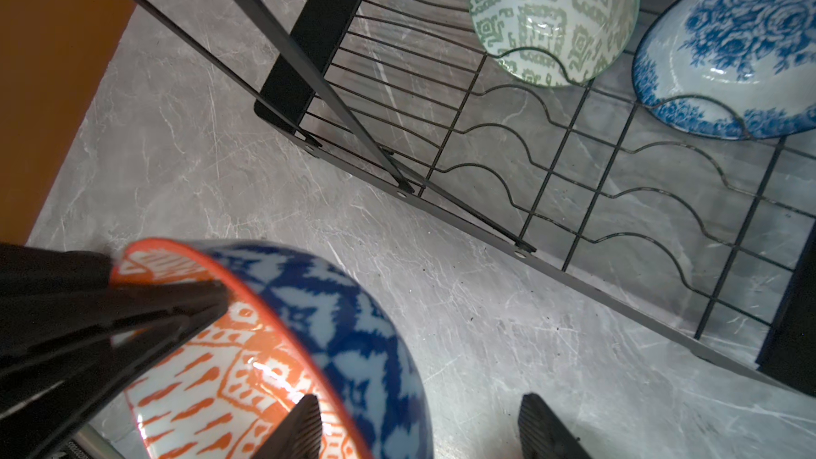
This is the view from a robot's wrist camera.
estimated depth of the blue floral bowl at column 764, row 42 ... 20.2 centimetres
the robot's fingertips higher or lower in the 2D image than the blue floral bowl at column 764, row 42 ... lower
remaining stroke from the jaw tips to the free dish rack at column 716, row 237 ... 13.3 centimetres
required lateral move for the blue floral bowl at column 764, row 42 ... right
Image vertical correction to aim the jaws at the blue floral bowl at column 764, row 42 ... up
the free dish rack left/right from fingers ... right: 21.2 centimetres
